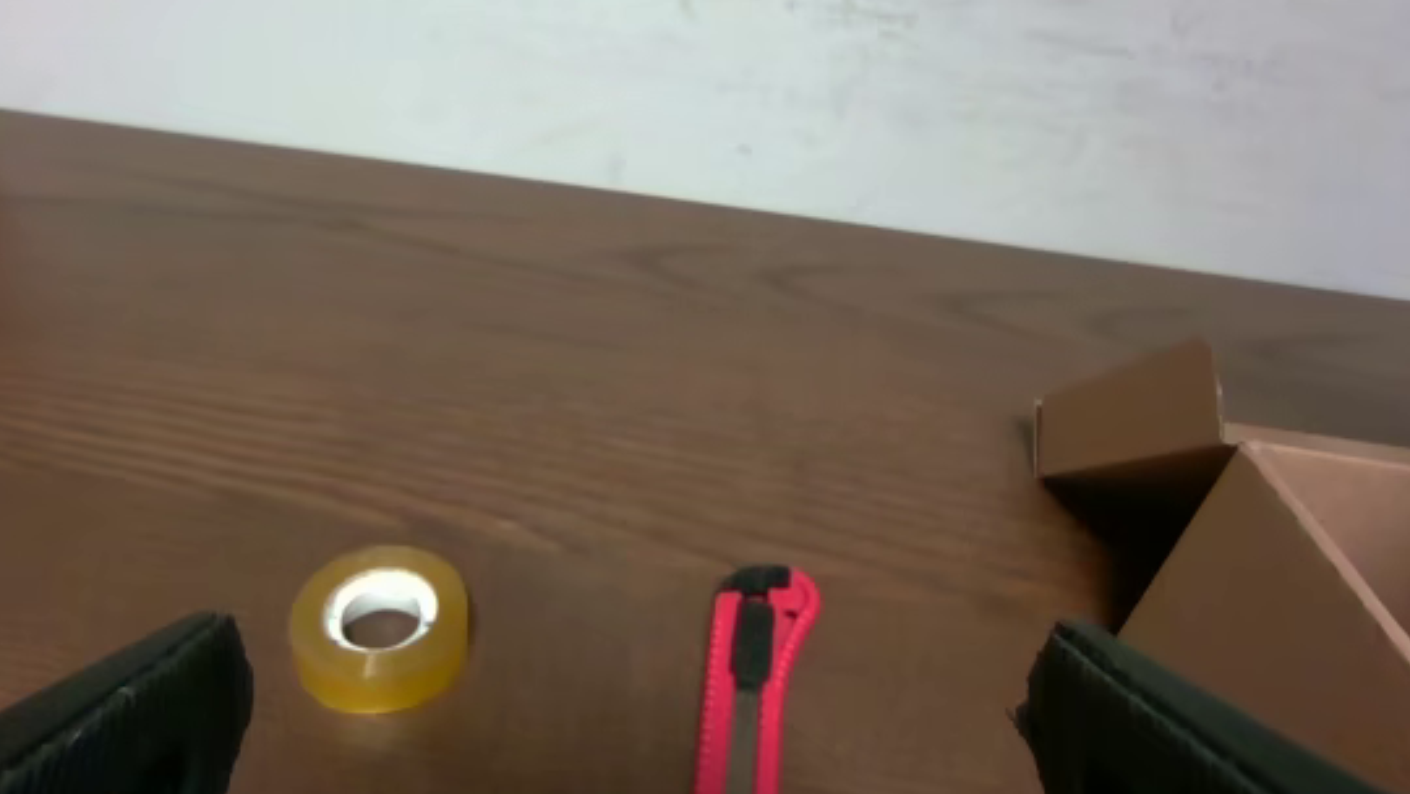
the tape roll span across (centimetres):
5.5
